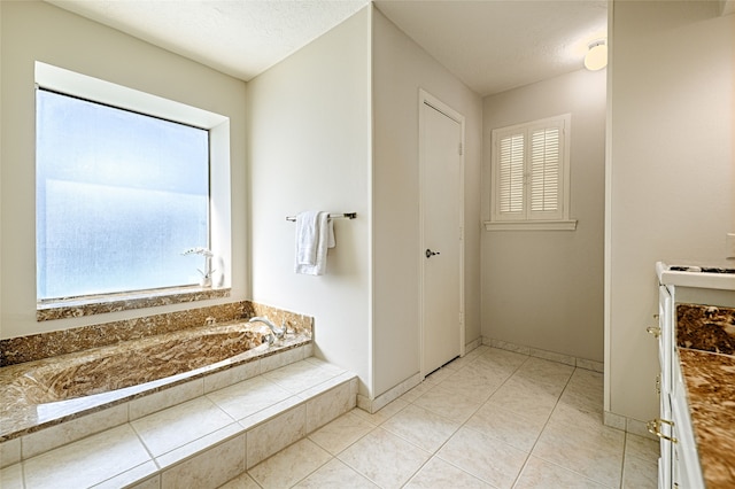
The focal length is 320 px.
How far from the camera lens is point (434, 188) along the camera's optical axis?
2.55 metres

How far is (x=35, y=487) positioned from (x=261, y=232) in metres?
1.98

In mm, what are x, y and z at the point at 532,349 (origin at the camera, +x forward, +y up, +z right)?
(2932, -963, 1510)

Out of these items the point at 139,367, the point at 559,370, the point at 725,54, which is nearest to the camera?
the point at 725,54

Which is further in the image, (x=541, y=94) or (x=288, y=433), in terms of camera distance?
(x=541, y=94)

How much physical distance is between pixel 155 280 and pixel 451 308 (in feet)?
8.34

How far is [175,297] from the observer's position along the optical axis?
2549 millimetres

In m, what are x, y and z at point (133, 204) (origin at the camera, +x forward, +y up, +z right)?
(2.59, 0.32, -1.89)

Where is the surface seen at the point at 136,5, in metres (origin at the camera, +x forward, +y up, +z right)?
(1.94, 1.45, -1.40)

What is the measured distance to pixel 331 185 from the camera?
2.23 metres

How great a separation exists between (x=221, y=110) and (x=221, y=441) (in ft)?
8.24

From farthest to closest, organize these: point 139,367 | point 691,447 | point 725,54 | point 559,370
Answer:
point 559,370
point 139,367
point 725,54
point 691,447

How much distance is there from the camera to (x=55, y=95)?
2229 mm

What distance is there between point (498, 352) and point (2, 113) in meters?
3.94

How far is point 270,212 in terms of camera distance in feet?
8.98

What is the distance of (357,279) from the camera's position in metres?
2.09

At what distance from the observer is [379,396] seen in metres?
2.04

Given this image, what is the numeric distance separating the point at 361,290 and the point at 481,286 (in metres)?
1.70

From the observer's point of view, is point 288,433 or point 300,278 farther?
point 300,278

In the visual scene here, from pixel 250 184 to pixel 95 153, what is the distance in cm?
112

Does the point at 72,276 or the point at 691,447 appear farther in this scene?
the point at 72,276

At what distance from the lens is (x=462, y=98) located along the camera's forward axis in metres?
2.88

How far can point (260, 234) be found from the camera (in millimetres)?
2867
